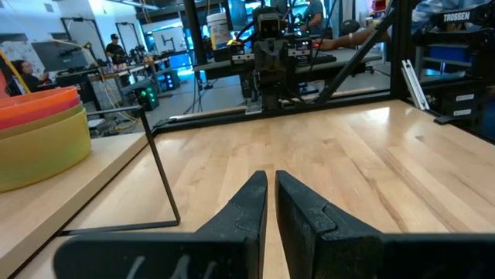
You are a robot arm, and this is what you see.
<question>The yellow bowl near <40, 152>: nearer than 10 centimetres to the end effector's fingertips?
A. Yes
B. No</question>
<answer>B</answer>
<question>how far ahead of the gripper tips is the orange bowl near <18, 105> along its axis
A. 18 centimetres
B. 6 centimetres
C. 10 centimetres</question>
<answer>C</answer>
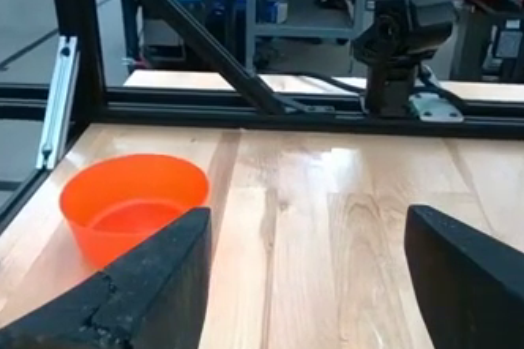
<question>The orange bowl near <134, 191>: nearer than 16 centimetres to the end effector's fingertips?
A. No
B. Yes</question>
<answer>A</answer>
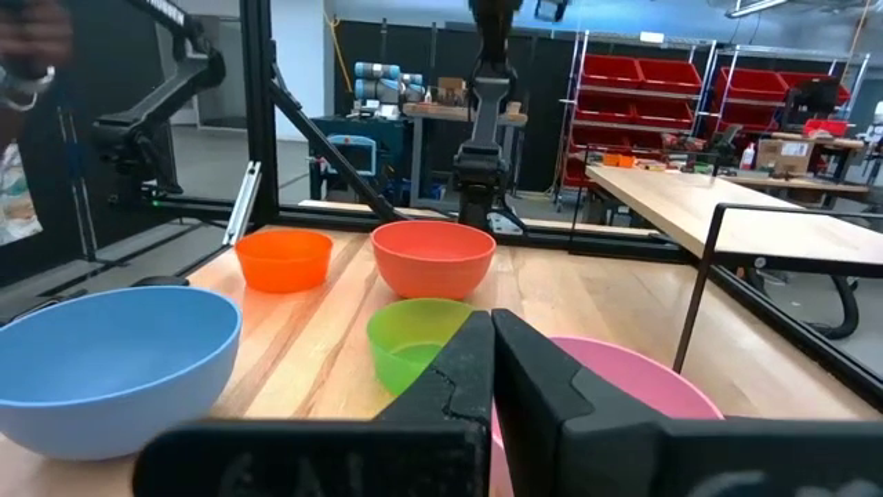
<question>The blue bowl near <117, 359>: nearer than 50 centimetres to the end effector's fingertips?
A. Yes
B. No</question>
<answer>A</answer>
